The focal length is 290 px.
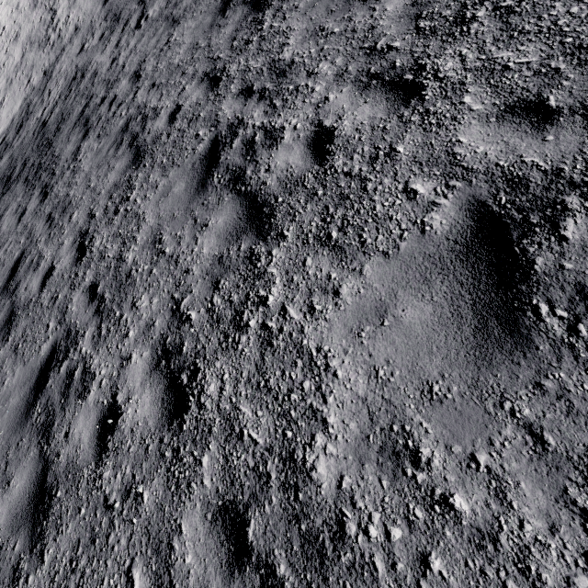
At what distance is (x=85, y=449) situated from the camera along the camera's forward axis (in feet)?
10.9

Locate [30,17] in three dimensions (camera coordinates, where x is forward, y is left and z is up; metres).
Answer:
(17.73, 15.88, 16.65)

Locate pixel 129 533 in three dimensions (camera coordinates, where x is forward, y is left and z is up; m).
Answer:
(2.63, 1.48, -2.14)

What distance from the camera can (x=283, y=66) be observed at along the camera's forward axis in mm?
4691

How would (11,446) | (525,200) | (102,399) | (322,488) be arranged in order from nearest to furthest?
(322,488)
(525,200)
(102,399)
(11,446)

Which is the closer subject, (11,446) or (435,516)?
(435,516)

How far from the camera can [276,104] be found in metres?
4.35

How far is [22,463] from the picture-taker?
376cm

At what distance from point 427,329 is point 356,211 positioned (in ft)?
4.43

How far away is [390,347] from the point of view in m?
2.23

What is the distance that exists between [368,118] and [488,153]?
1406 mm

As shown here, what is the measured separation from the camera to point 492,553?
1.56 m

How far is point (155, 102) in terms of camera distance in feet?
22.3

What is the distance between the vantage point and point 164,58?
7.72m

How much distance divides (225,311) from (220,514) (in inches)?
69.8

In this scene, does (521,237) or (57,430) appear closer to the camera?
(521,237)

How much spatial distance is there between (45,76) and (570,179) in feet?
69.5

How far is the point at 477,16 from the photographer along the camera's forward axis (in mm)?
3188

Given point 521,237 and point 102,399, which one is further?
point 102,399

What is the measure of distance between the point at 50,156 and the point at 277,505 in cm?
1188

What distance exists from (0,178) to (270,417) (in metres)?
15.4

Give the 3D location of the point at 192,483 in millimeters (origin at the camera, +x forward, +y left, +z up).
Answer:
(2537, 876, -1637)

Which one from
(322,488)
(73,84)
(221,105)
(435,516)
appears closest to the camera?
(435,516)
